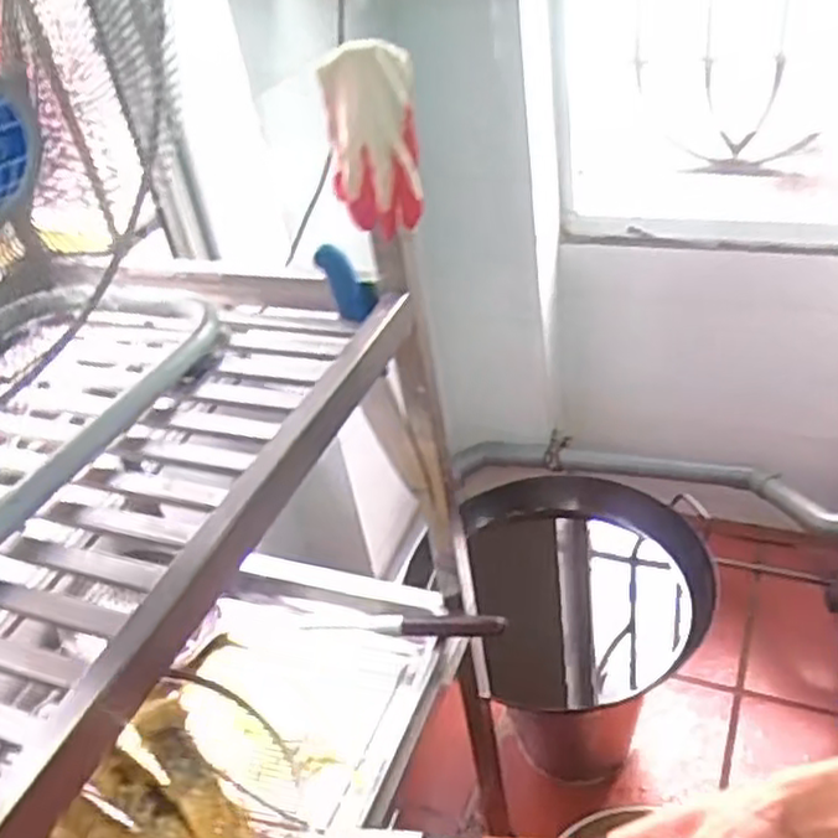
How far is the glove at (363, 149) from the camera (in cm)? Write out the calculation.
Edges: (362, 39), (386, 237)
Actual size ≈ 16.6 cm
Apparent size = sqrt((386 - 362)^2 + (237 - 39)^2) = 199 px
Focal length ≈ 860 px
Depth = focal length * actual size / apparent size = 860 * 16.6 / 199 = 71.7 cm
